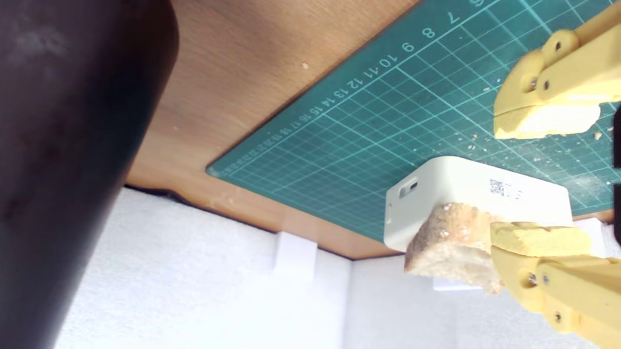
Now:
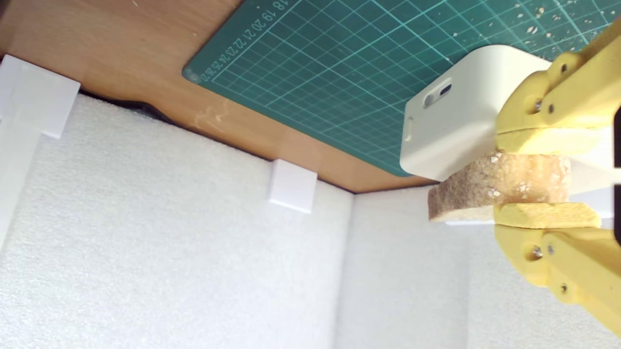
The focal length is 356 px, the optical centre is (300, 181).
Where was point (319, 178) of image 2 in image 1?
[319, 247]
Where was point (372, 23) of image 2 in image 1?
[353, 142]
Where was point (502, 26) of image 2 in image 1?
[448, 145]
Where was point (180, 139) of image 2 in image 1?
[197, 218]
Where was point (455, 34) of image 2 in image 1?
[414, 149]
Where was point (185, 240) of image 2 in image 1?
[199, 310]
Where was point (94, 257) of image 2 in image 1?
[121, 329]
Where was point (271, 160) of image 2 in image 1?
[276, 232]
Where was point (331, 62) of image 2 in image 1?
[324, 164]
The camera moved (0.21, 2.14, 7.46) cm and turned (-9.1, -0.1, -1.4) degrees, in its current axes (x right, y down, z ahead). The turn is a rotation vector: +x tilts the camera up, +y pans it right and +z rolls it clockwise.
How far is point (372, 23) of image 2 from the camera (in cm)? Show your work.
In image 1: (353, 142)
Lens distortion: small
With the camera's turn undone = (353, 142) rotated by (9.1, 0.1, 1.4) degrees = (357, 85)
Parallax in y = 85 - 23 = 62 px
Pixels from centre = 85 - 181 = -96 px
Depth = (focal length * move down - pixels from centre * move ahead) / parallax = (356 * 2.14 - (-96) * 7.46) / 62 = (761.84 - (-716.16)) / 62 = 1478 / 62 = 23.8 cm
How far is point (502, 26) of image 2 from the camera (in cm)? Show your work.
In image 1: (448, 145)
Lens distortion: small
With the camera's turn undone = (448, 145) rotated by (9.1, 0.1, 1.4) degrees = (455, 90)
Parallax in y = 90 - 26 = 64 px
Pixels from centre = 90 - 181 = -91 px
Depth = (focal length * move down - pixels from centre * move ahead) / parallax = (356 * 2.14 - (-91) * 7.46) / 64 = (761.84 - (-678.86)) / 64 = 1440.7 / 64 = 22.5 cm
